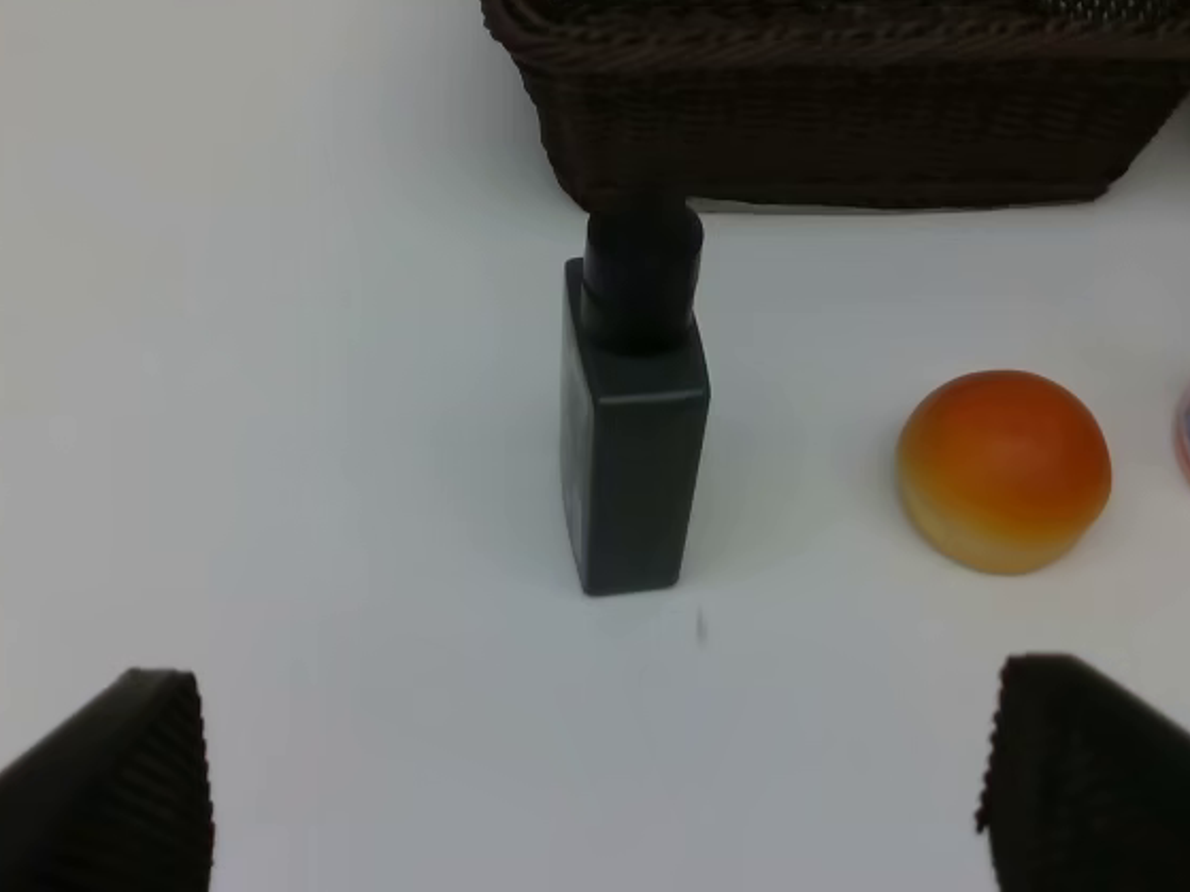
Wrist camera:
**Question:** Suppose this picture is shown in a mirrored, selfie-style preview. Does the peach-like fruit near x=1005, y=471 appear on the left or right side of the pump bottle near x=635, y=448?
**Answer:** left

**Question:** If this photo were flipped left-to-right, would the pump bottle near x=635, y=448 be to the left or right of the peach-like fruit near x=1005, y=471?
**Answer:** right

